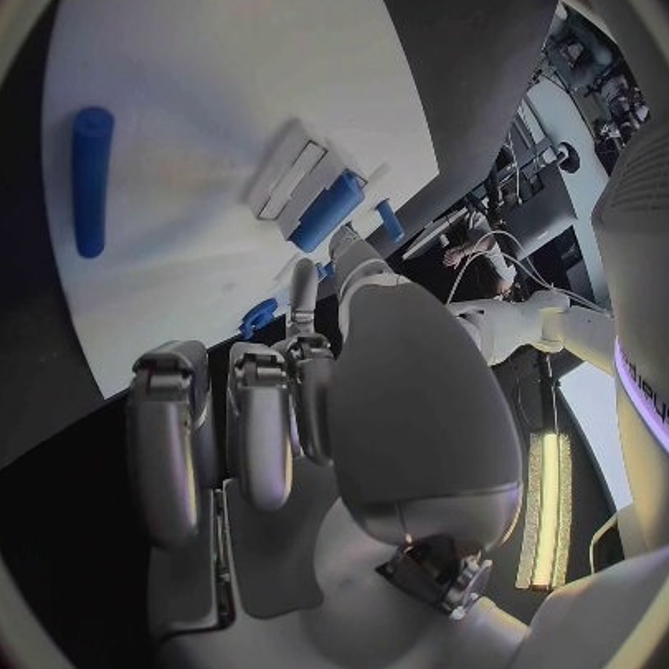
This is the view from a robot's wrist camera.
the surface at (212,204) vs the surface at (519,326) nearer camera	the surface at (212,204)
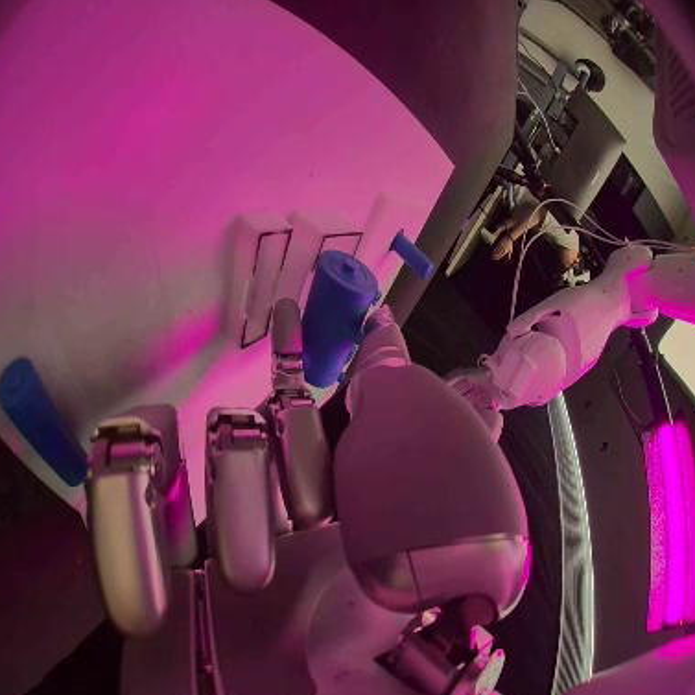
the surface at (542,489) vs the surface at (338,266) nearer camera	the surface at (338,266)
